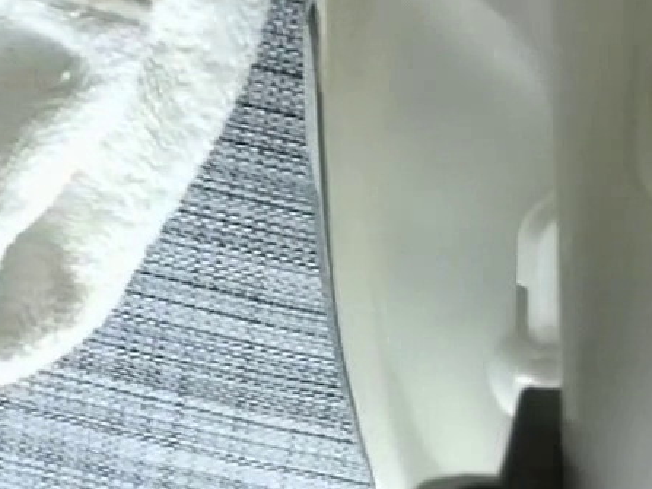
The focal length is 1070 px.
> Estimate depth: the spot at (209, 448).
The distance between the camera and the spot at (209, 448) comes out to 0.350 m.
> Please tell me whether the spot at (610, 221) or the spot at (244, 243) is farther from the camera.
As for the spot at (610, 221) and the spot at (244, 243), the farther away is the spot at (244, 243).
> distance from camera to the spot at (490, 251)?
Seen from the camera, the spot at (490, 251) lies at a depth of 0.194 m.
> Say the depth of the spot at (162, 194).
Relative to the camera, the spot at (162, 194) sits at a depth of 0.305 m.
